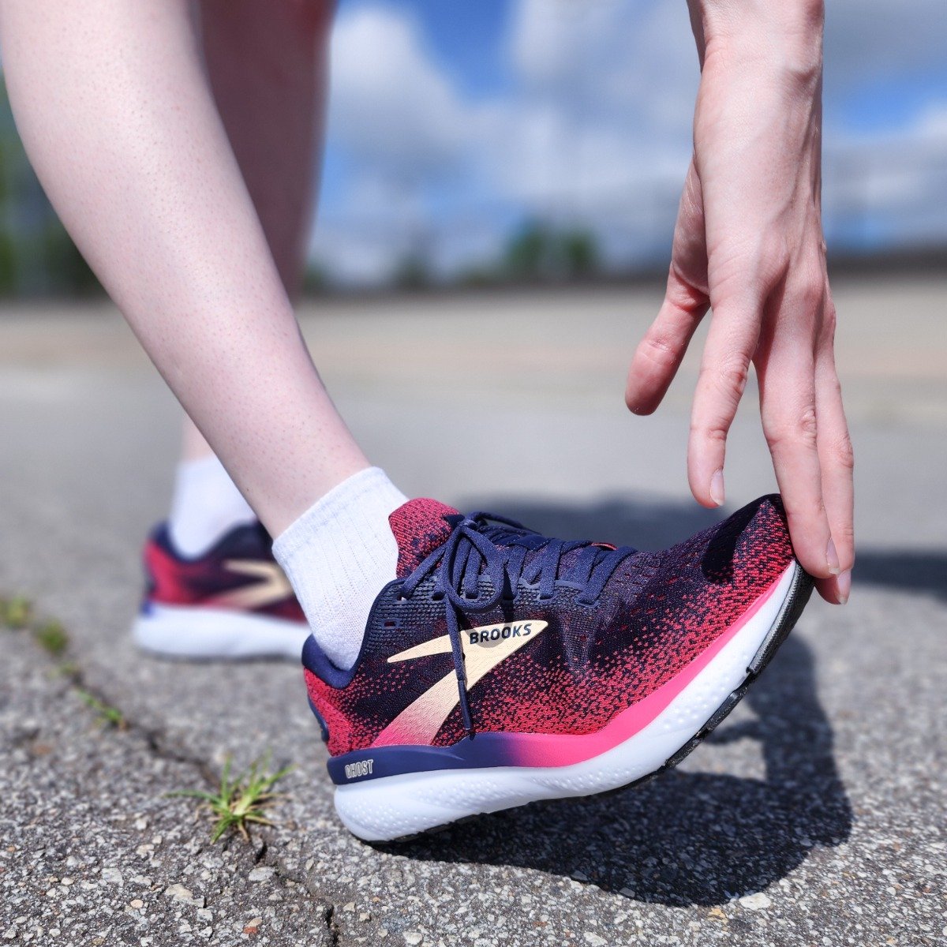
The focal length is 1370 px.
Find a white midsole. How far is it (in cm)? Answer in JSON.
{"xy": [555, 782], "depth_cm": 67.8}
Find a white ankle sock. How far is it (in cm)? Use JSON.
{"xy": [342, 559], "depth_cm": 72.7}
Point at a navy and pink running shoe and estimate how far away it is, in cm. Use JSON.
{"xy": [541, 663], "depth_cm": 69.5}
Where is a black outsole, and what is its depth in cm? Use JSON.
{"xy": [712, 721], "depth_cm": 65.3}
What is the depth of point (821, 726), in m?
0.888
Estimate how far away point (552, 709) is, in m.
0.689
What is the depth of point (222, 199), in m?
0.730
